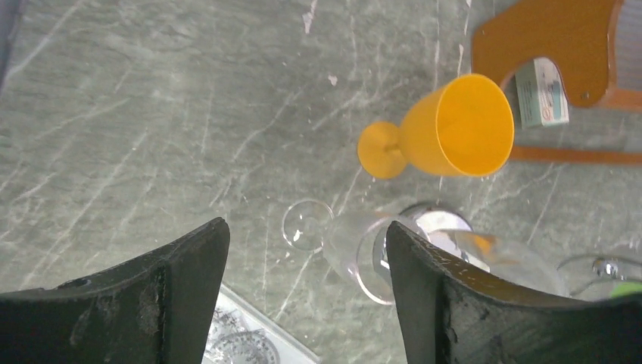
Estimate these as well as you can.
If the orange cup swapped spots with whatever lies at the centre of the frame, would the centre item head right or left?
Answer:
right
Of the right or left border of the picture, which does the small box at (540, 92) sit nearer to?
Answer:
right
If you stood where the camera is, facing the same way, which way, left or right, would you turn your head to look straight at the orange cup?
Answer:
right
